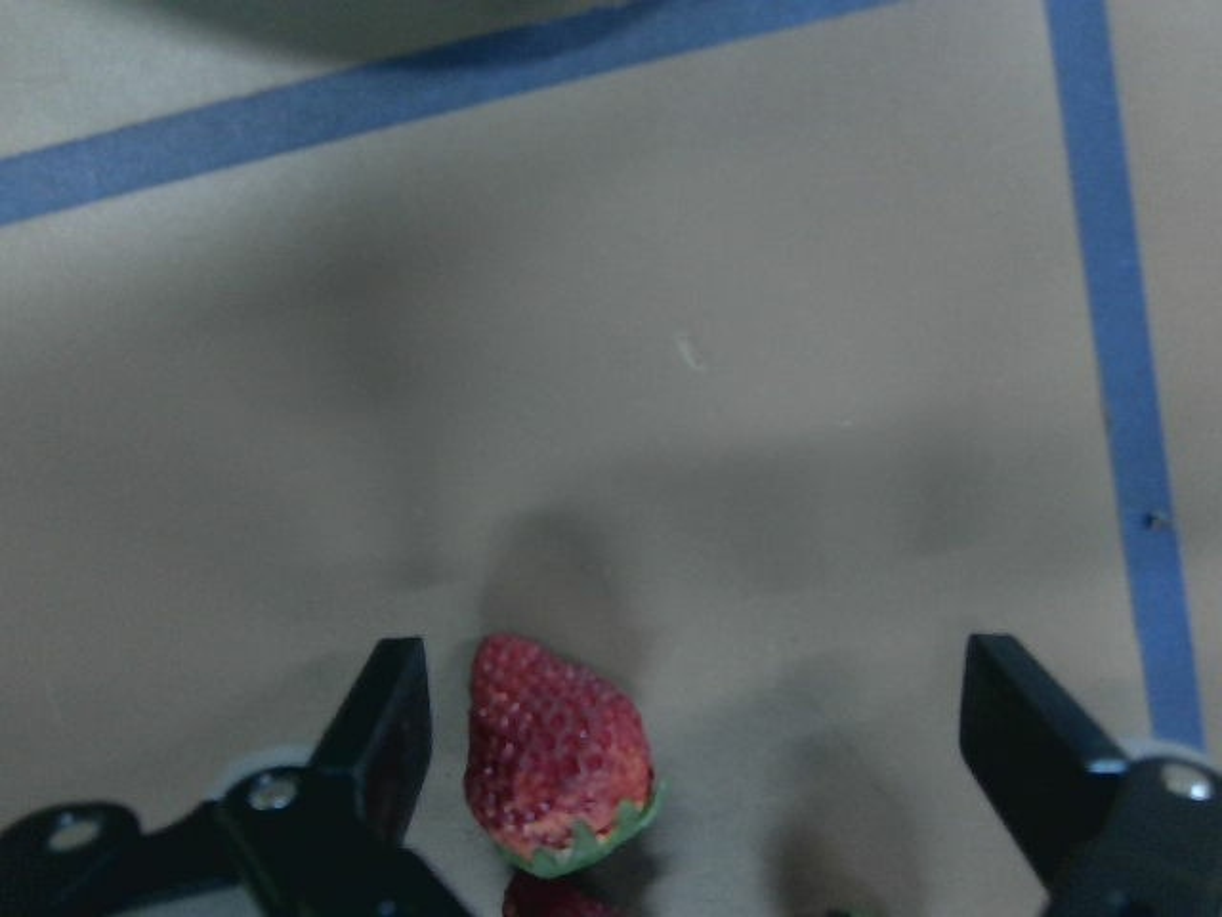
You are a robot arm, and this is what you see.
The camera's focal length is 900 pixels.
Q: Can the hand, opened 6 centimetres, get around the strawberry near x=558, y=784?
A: Yes
